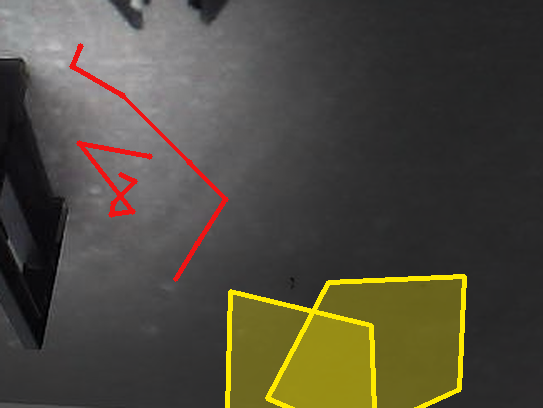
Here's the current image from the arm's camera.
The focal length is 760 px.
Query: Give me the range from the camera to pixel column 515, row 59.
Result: The camera sees pixel column 515, row 59 at a depth of 30.4 centimeters.
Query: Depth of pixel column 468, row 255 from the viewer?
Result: The image puts pixel column 468, row 255 at a depth of 44.1 centimeters.
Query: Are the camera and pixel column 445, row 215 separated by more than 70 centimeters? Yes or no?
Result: no
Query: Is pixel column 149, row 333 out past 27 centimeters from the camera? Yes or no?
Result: yes
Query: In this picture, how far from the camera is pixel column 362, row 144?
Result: Along the camera's viewing axis, pixel column 362, row 144 is 35.1 centimeters out.
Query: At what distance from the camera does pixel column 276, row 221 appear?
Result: Pixel column 276, row 221 has a depth from the camera of 41.1 centimeters.
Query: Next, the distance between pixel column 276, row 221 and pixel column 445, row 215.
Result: The distance separating pixel column 276, row 221 and pixel column 445, row 215 is roughly 8.6 centimeters.
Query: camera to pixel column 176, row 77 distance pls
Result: In camera coordinates, pixel column 176, row 77 has a depth of 31.0 centimeters.
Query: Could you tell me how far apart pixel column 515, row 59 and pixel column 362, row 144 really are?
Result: A string stretched from pixel column 515, row 59 to pixel column 362, row 144 would measure 7.5 centimeters.
